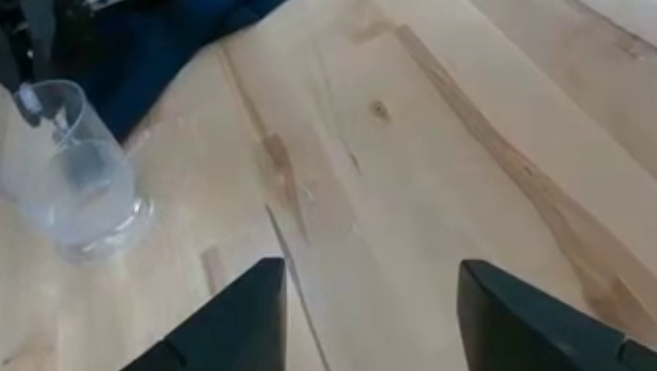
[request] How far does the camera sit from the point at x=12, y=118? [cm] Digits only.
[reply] 36.9
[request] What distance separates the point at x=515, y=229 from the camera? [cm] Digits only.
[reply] 30.6
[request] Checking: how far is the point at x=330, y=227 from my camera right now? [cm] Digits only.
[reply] 34.0
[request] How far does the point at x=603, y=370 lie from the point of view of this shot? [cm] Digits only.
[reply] 6.9
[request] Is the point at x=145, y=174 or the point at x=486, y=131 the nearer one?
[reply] point at x=486, y=131
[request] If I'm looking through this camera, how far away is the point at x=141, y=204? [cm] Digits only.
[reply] 39.3
